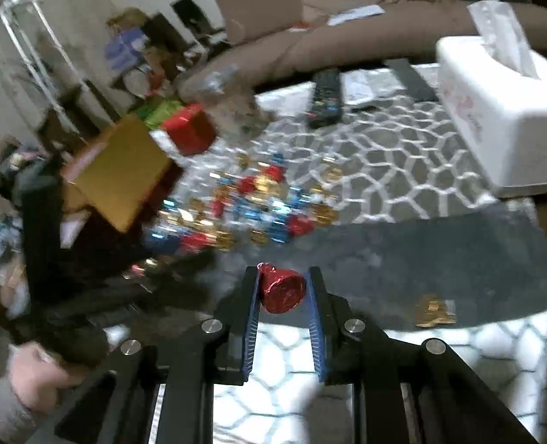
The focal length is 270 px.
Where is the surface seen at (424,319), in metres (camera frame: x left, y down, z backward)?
(-0.094, 0.062, -0.141)

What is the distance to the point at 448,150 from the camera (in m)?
0.22

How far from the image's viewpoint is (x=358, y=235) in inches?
8.30

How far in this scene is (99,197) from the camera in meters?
0.28

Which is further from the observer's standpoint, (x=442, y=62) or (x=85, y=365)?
(x=442, y=62)

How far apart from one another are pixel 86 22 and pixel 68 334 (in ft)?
7.54

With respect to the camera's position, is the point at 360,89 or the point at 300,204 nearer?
the point at 300,204

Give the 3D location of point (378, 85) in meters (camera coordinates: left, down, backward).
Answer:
(-0.162, -0.211, -0.352)

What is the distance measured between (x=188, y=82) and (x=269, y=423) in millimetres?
1309

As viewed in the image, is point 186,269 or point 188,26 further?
point 188,26

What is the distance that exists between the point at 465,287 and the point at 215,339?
16.1 cm

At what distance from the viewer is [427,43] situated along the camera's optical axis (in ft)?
1.91

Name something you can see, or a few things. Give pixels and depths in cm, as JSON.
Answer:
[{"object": "lone gold foil candy", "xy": [435, 310], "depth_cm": 13.4}, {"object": "dark mat", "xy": [435, 258], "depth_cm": 16.7}, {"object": "patterned grey tabletop", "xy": [392, 172], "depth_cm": 23.8}, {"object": "open gold-flapped cardboard box", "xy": [118, 172], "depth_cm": 31.0}]

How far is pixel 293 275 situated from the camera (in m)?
0.12

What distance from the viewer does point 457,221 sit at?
0.17 metres

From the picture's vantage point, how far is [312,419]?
0.440 ft

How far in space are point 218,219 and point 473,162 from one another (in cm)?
27.1

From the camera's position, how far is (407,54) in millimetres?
637
